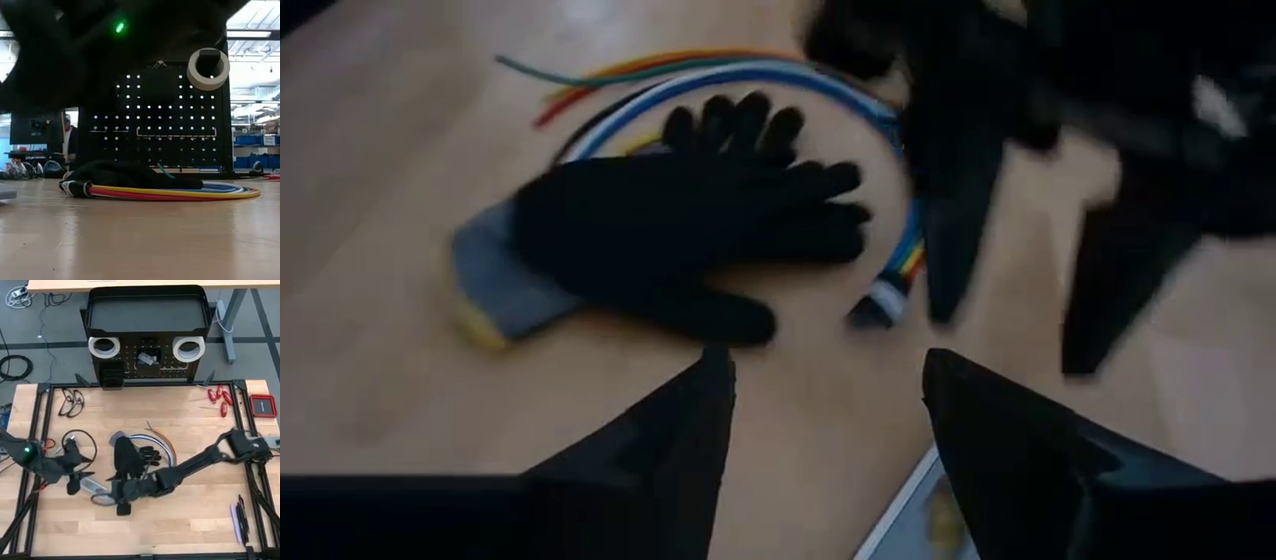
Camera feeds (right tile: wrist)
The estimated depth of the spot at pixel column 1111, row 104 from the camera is 15 centimetres.
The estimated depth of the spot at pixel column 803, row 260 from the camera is 28 centimetres.
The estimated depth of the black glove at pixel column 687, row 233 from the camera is 25 centimetres.
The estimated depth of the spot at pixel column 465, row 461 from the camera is 21 centimetres.
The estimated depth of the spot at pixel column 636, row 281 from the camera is 24 centimetres.
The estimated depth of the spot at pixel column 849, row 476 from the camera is 22 centimetres.
